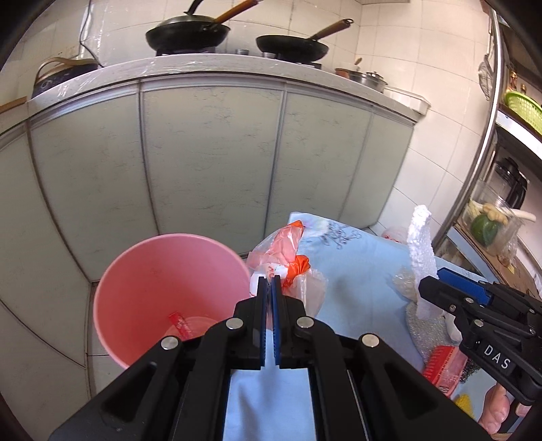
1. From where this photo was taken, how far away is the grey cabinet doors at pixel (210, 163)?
Somewhere near 0.568 m.
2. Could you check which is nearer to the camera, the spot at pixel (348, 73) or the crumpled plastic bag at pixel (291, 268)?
The nearer one is the crumpled plastic bag at pixel (291, 268).
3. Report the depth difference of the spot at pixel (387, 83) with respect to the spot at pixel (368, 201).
About -0.359 m.
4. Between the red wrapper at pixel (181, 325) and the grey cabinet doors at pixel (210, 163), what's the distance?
The distance is about 0.437 m.
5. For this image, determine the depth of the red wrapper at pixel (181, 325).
It's roughly 0.371 m from the lens.
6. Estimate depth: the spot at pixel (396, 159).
About 0.891 m from the camera.
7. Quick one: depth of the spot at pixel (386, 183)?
Depth: 0.985 m.
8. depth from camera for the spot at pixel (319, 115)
Approximately 0.597 m.
